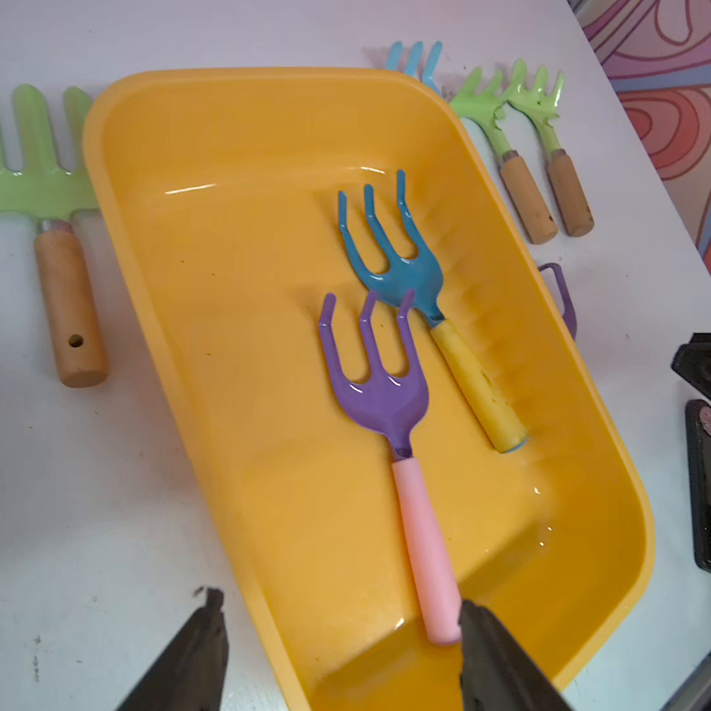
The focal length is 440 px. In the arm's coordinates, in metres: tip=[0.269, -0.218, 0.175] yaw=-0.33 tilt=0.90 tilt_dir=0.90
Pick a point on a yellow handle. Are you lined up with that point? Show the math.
Yellow handle: pixel (500, 421)
Spot straight below the gripper: (250, 601)
Gap right in the picture ≈ 0.183 m
Gap up in the picture ≈ 0.101 m
Picture right, in the arm's axes = (cos(yaw), sin(yaw)) = (cos(-0.33), sin(-0.33)) = (0.946, -0.324)
Picture up, in the arm's axes = (-sin(yaw), cos(yaw)) = (0.324, 0.946)
Move = gap right × picture right + gap up × picture up = 0.183 × (0.946, -0.324) + 0.101 × (0.324, 0.946) = (0.206, 0.036) m
New position = tip + move = (0.269, -0.218) + (0.206, 0.036) = (0.475, -0.182) m
Distance to move = √(0.206² + 0.036²) = 0.209 m
Lined up (within 0.02 m)? 0.209 ≥ 0.02, so no
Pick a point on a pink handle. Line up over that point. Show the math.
Pink handle: pixel (425, 544)
Spot straight below the gripper: (250, 601)
Gap right in the picture ≈ 0.118 m
Gap up in the picture ≈ 0.022 m
Picture right, in the arm's axes = (cos(yaw), sin(yaw)) = (cos(-0.33), sin(-0.33)) = (0.946, -0.324)
Picture up, in the arm's axes = (-sin(yaw), cos(yaw)) = (0.324, 0.946)
Move = gap right × picture right + gap up × picture up = 0.118 × (0.946, -0.324) + 0.022 × (0.324, 0.946) = (0.119, -0.017) m
New position = tip + move = (0.269, -0.218) + (0.119, -0.017) = (0.388, -0.235) m
Distance to move = √(0.119² + (-0.017)²) = 0.120 m
Lined up before the move (within 0.02 m)? 0.120 ≥ 0.02, so no
